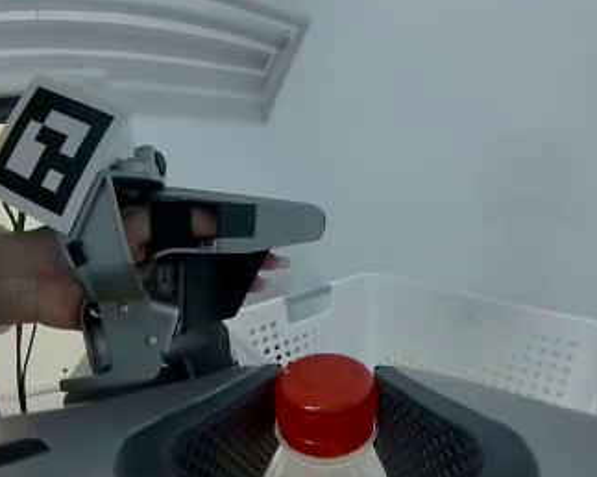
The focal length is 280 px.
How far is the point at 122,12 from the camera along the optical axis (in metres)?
0.924

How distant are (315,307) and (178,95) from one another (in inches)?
56.54

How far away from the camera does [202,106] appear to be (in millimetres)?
1411

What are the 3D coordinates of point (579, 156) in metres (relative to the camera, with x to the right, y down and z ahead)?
(0.662, -0.192, 0.457)

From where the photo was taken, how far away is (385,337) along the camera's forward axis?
1.441 ft

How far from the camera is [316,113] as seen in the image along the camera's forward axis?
1.211 meters

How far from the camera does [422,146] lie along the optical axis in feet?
2.683

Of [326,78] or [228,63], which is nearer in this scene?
[326,78]

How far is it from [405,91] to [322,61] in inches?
19.68

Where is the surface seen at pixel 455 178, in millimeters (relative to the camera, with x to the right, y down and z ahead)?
(467, -178, 744)

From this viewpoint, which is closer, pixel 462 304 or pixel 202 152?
pixel 462 304

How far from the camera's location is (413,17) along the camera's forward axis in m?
0.742

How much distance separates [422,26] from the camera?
723 millimetres

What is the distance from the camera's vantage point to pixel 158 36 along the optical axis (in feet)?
3.841

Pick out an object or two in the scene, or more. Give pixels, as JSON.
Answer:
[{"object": "basket", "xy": [483, 344]}]

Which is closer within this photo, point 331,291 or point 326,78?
point 331,291

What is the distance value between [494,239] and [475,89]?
43.6 centimetres

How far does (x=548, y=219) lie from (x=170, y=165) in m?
1.577
